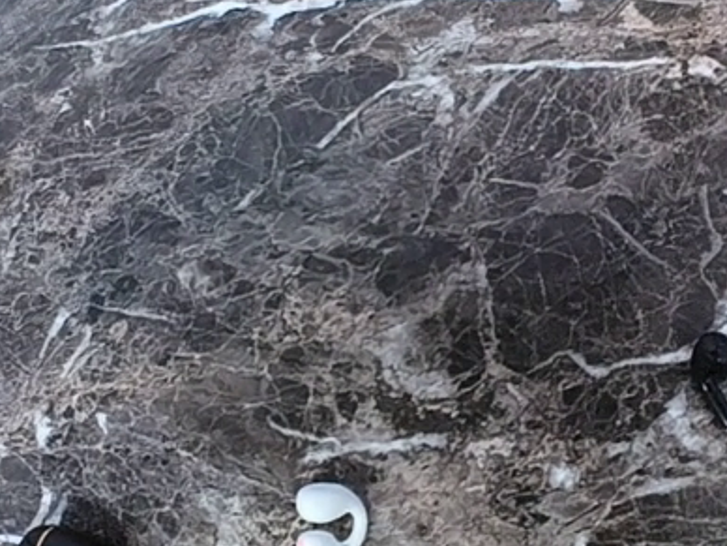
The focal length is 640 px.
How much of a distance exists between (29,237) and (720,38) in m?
0.313

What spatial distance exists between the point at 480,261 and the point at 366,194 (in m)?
0.050

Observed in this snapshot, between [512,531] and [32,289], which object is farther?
[32,289]

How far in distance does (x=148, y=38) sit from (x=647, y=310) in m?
0.254

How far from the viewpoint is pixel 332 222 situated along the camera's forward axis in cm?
23.5

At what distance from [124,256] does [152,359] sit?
0.154 ft

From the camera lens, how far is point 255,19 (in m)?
0.278

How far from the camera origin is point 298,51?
26.6 centimetres

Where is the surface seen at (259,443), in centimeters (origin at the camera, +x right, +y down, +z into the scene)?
(-3.6, 5.8, 21.3)

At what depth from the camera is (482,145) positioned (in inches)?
9.15

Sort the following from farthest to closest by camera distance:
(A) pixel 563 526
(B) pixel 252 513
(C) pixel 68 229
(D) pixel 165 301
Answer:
(C) pixel 68 229, (D) pixel 165 301, (B) pixel 252 513, (A) pixel 563 526

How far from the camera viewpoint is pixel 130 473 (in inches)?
8.63

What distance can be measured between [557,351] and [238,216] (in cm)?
12.8

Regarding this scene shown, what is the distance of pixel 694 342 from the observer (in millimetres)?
192

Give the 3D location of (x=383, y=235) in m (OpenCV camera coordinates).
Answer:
(0.007, -0.013, 0.229)

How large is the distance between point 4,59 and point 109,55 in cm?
8.3

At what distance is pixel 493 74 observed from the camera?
9.52 inches

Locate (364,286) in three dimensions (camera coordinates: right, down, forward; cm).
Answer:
(0.0, 0.5, 22.4)

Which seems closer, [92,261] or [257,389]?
[257,389]

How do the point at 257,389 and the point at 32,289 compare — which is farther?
the point at 32,289

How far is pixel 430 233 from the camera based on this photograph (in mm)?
225

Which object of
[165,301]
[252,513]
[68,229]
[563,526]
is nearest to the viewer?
[563,526]

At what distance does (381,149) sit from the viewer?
0.241 m
